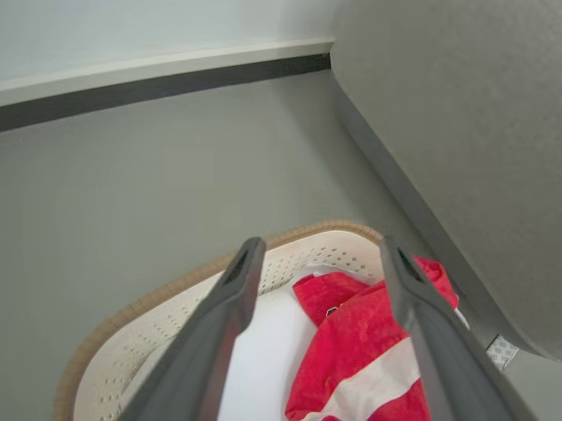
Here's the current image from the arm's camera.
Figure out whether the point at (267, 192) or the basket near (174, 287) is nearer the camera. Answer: The basket near (174, 287).
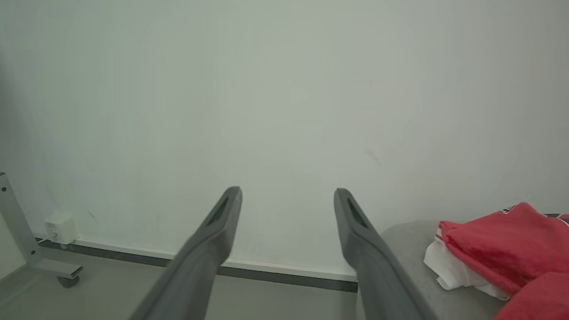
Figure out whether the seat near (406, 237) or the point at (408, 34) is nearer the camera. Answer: The seat near (406, 237).
